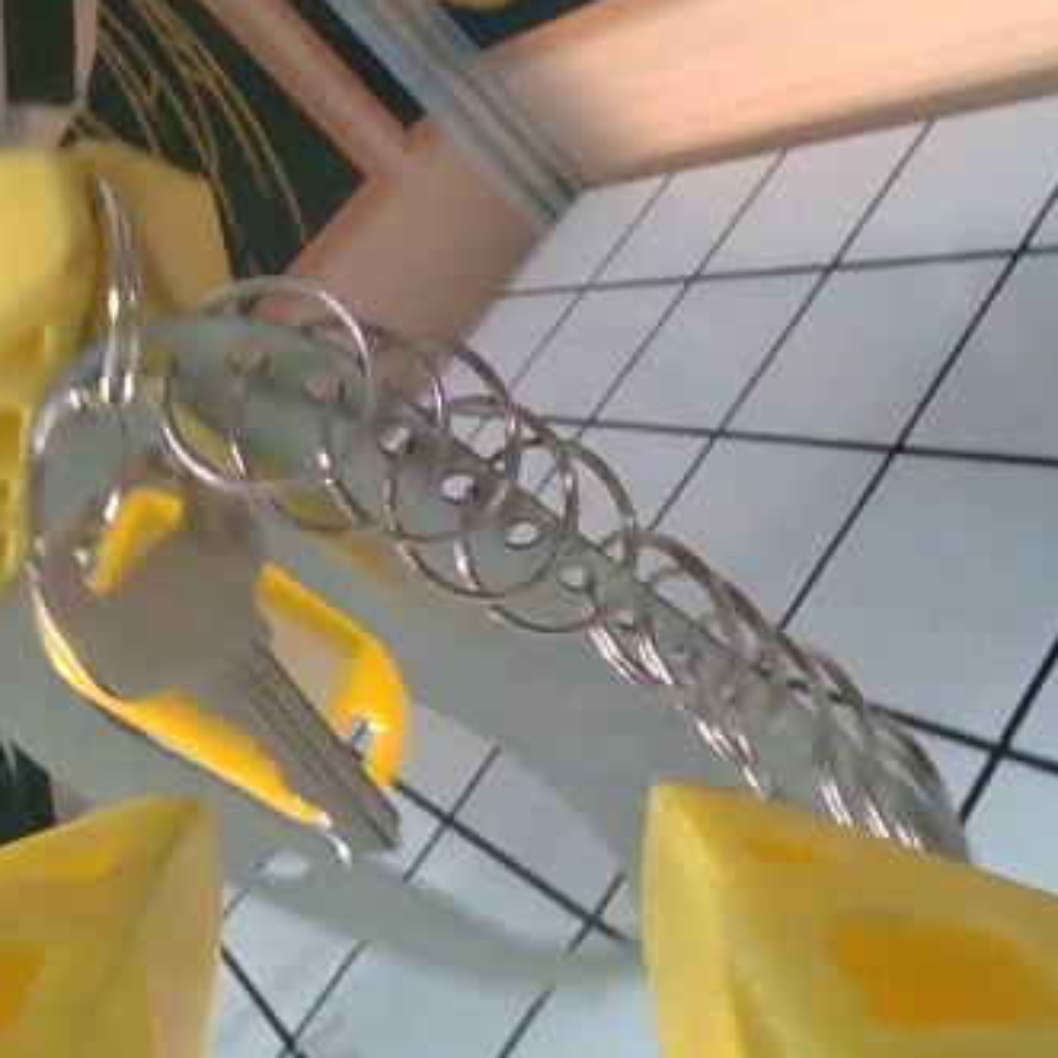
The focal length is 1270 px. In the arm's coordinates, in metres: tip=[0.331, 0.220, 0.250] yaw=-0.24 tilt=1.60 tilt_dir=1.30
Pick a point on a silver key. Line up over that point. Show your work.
Silver key: pixel (180, 631)
Spot straight below the gripper: below the image
Gap right in the image ≈ -0.035 m
Gap up in the image ≈ 0.056 m
Image right, in the arm's axes = (cos(yaw), sin(yaw)) = (cos(-0.24), sin(-0.24)) = (0.971, -0.238)
Image up, in the arm's axes = (-sin(yaw), cos(yaw)) = (0.238, 0.971)
Move = gap right × image right + gap up × image up = -0.035 × (0.971, -0.238) + 0.056 × (0.238, 0.971) = (-0.021, 0.063) m
Target = tip + move = (0.331, 0.220) + (-0.021, 0.063) = (0.310, 0.283) m
Distance to move = √((-0.021)² + 0.063²) = 0.066 m
Lined up already (within 0.02 m)? 0.066 ≥ 0.02, so no
